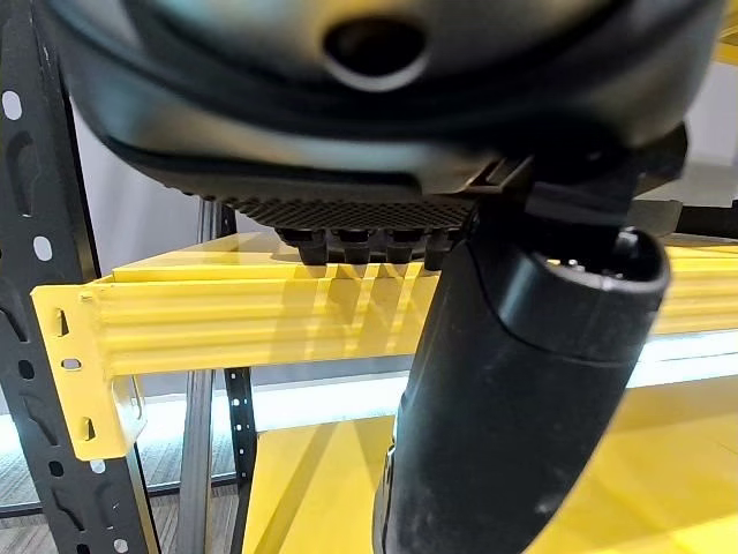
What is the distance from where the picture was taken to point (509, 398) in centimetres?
6.6

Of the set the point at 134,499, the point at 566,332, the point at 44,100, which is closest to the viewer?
the point at 566,332

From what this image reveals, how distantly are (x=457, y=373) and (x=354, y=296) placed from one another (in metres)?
0.14

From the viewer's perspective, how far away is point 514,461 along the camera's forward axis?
68 mm

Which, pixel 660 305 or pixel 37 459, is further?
pixel 37 459

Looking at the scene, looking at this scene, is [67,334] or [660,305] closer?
[660,305]

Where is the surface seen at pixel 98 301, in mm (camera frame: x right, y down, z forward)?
(-147, 6, 179)

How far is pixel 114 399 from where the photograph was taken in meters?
0.20

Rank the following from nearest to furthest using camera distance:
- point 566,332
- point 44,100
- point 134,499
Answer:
1. point 566,332
2. point 44,100
3. point 134,499

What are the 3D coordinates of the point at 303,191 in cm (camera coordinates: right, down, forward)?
(-1.5, -1.9, 6.5)

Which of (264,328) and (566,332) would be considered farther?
(264,328)

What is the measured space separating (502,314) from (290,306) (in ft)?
0.53

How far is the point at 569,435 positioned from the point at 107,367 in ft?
0.73

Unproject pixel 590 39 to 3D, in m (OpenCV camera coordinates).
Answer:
(0.027, -0.032, 0.045)

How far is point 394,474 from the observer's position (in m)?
0.09

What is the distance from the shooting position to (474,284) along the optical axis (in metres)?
0.07

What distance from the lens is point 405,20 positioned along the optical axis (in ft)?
0.14

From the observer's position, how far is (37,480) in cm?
21.4

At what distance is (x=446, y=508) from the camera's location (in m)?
0.08

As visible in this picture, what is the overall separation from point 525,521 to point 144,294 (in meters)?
0.20

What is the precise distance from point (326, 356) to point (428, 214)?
155 mm

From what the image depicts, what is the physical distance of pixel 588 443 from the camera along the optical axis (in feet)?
0.22

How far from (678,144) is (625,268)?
2.4 centimetres
